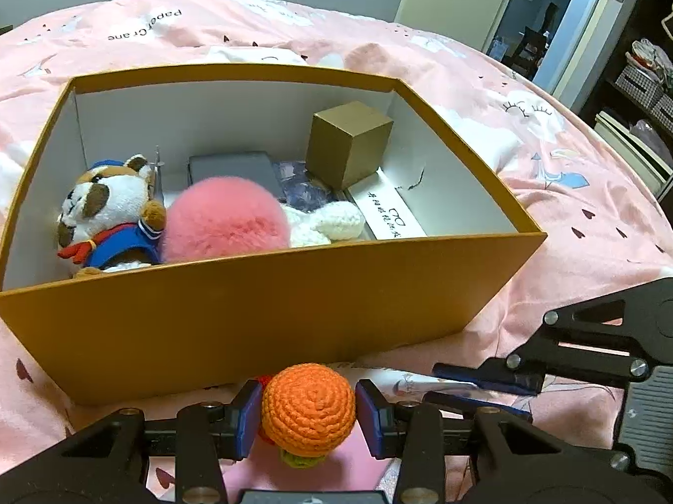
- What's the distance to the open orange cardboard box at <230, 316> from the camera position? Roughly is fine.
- about 16 centimeters
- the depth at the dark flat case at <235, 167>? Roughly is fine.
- about 30 centimeters
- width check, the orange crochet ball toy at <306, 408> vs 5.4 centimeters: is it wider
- no
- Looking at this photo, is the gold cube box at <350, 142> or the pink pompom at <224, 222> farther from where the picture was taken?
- the gold cube box
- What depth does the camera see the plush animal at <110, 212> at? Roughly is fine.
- about 17 centimeters
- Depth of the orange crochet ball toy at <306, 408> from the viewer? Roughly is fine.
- about 14 centimeters
